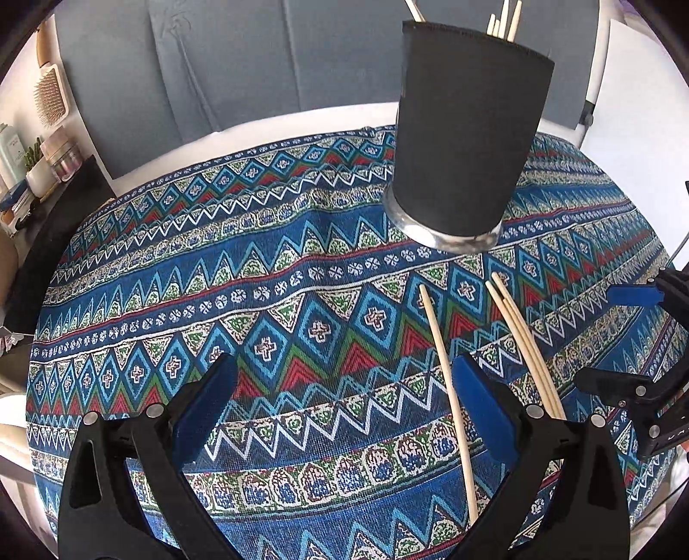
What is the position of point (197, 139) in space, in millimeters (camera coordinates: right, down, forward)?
(-251, -243, 358)

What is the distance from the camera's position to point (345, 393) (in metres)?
0.143

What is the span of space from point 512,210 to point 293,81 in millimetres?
366

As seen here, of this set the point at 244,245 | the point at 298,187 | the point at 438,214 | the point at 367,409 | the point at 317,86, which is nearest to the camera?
the point at 367,409

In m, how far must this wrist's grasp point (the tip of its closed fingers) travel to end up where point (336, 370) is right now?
0.027

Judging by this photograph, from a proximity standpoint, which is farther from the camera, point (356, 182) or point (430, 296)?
point (356, 182)

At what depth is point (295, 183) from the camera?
258 millimetres

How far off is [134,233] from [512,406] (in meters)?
0.351

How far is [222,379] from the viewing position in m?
0.095

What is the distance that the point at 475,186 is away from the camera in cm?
15.8

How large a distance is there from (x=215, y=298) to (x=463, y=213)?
0.194m

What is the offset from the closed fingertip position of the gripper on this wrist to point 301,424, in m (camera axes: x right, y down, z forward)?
(-0.023, 0.046, 0.002)

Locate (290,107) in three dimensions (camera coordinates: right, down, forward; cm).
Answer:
(-8.7, -28.7, 36.8)

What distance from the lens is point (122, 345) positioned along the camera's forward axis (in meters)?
0.157

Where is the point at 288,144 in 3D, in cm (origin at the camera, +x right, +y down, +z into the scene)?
(-6.9, -17.1, 29.8)

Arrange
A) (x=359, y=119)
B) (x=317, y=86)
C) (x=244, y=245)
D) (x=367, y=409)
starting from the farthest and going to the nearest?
(x=359, y=119)
(x=317, y=86)
(x=244, y=245)
(x=367, y=409)

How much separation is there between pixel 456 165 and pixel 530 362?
143mm

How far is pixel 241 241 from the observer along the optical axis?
212 mm

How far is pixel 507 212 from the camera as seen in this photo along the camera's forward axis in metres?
0.233

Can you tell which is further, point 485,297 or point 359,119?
point 359,119

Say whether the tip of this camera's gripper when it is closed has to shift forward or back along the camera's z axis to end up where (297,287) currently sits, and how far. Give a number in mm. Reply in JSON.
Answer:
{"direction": "forward", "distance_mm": 49}

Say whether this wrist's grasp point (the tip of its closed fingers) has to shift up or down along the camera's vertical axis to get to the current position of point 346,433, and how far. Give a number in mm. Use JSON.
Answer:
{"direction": "down", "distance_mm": 50}

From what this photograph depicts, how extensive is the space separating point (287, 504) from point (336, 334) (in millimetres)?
110

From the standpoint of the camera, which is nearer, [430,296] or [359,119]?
[430,296]

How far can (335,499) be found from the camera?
108mm

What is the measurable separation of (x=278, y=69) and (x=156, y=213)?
280 millimetres

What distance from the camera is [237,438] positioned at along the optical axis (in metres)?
0.127
